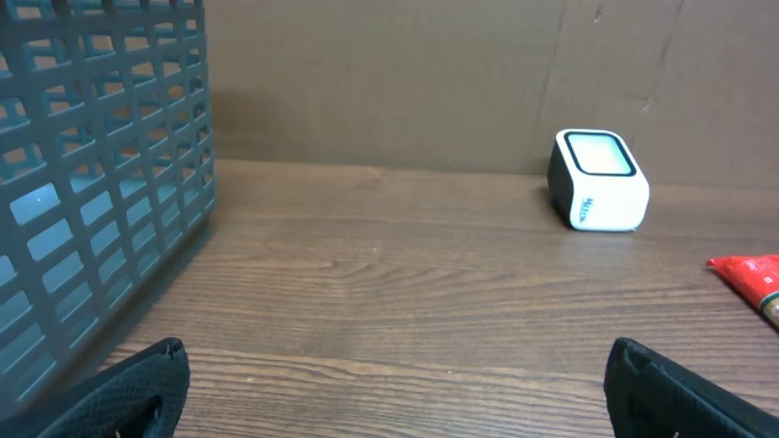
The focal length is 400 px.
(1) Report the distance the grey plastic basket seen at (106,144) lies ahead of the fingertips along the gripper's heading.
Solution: Approx. 175 mm
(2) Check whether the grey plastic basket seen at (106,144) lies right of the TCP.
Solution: No
